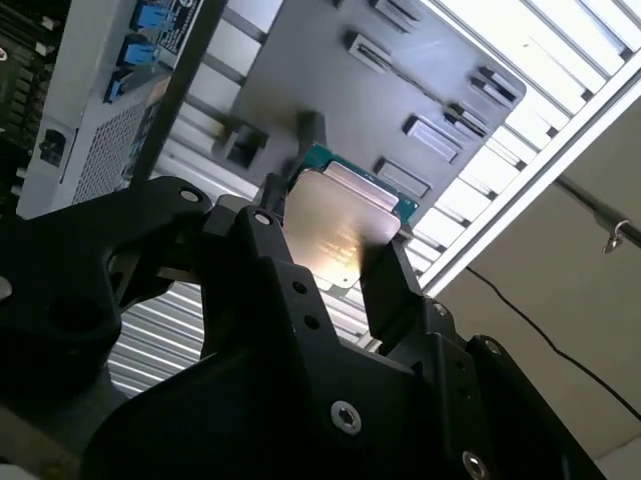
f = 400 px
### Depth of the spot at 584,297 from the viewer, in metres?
1.550 metres

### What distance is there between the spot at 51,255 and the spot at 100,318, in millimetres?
16 millimetres

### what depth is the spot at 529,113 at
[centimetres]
36.9 centimetres

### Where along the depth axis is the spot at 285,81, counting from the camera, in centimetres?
34.5 centimetres

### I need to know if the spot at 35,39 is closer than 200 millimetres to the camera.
No

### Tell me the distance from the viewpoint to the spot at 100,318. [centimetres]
6.3 centimetres

